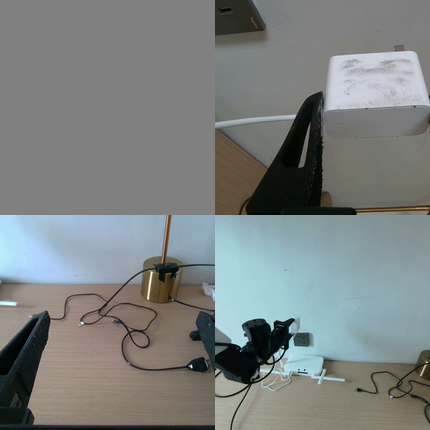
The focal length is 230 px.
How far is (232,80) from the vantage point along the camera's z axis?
0.988 feet

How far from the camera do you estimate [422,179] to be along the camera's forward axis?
0.55 metres

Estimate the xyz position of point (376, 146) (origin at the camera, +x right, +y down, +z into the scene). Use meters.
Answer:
(0.105, 0.075, 0.429)

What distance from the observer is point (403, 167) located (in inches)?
19.95

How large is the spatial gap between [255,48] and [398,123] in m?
0.19

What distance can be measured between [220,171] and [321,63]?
12.42 inches

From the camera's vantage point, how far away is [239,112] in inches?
14.33

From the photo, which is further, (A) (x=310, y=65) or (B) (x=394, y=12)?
(A) (x=310, y=65)

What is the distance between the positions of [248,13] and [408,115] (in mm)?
175

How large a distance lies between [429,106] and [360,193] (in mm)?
654

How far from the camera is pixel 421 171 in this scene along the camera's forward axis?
0.52 metres

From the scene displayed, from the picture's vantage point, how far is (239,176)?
1.624ft

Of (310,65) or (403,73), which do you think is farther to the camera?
(310,65)

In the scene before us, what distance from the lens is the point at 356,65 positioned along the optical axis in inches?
5.29

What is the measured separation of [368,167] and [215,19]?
42.3 cm

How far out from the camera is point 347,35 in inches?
8.79

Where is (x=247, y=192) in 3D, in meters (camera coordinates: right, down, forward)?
(-0.158, 0.183, 0.511)

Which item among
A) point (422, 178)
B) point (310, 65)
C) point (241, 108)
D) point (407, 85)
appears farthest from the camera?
point (422, 178)

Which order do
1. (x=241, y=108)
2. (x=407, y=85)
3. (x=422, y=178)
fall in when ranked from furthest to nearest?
1. (x=422, y=178)
2. (x=241, y=108)
3. (x=407, y=85)

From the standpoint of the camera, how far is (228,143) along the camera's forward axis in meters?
0.47

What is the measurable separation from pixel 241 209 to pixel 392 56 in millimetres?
472

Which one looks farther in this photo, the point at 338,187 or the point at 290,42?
the point at 338,187

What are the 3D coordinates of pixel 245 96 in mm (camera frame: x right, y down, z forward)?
(-104, -15, 329)
